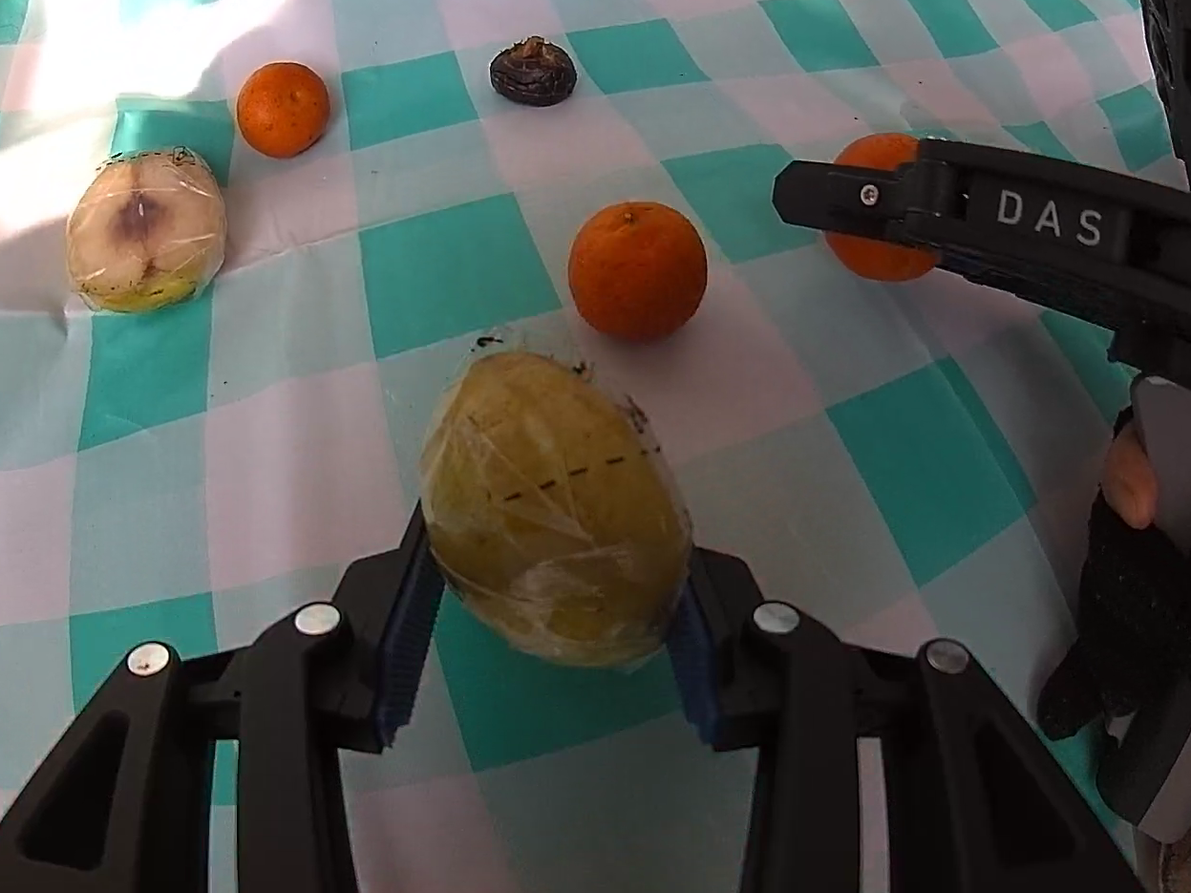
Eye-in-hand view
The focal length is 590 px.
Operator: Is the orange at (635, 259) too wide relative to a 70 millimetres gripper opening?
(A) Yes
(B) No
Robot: (B) No
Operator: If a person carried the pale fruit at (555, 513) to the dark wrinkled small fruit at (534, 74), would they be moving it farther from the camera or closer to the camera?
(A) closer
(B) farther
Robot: (B) farther
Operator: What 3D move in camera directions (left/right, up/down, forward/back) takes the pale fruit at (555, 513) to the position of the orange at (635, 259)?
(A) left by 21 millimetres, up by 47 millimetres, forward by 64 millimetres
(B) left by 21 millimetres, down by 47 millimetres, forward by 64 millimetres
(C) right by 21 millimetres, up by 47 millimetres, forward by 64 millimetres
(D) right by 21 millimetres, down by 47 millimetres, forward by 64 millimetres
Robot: (C) right by 21 millimetres, up by 47 millimetres, forward by 64 millimetres
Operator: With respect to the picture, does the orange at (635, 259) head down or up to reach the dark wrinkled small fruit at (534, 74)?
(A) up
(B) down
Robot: (A) up
